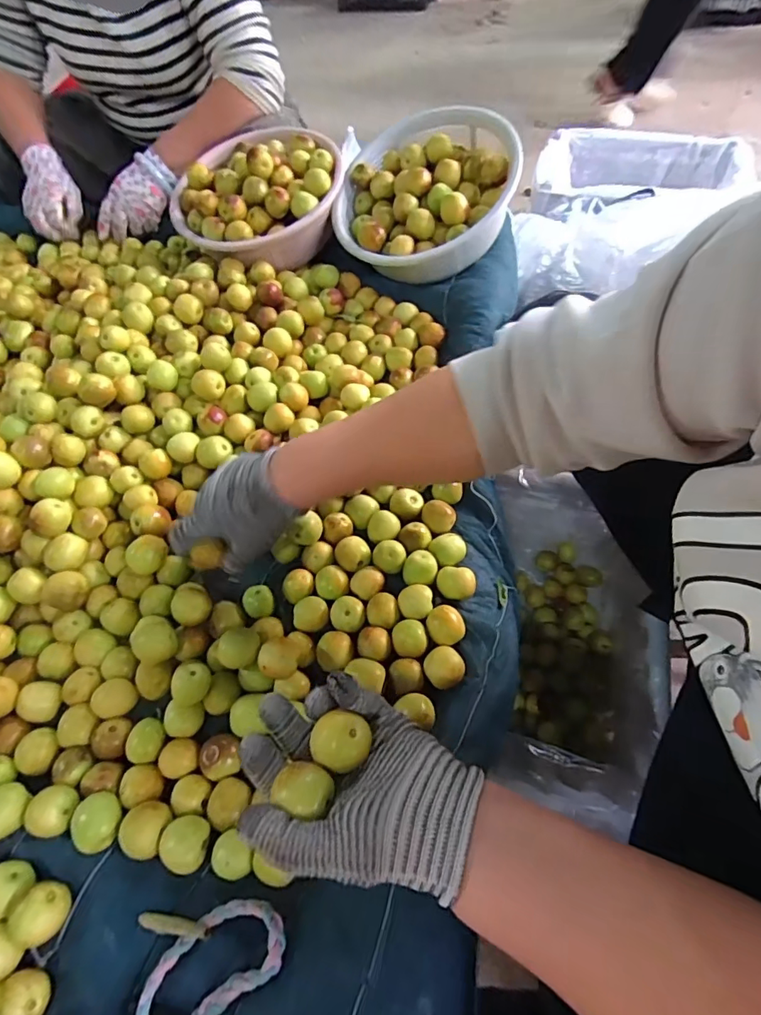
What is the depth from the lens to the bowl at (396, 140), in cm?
67.4
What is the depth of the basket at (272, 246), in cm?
70.6
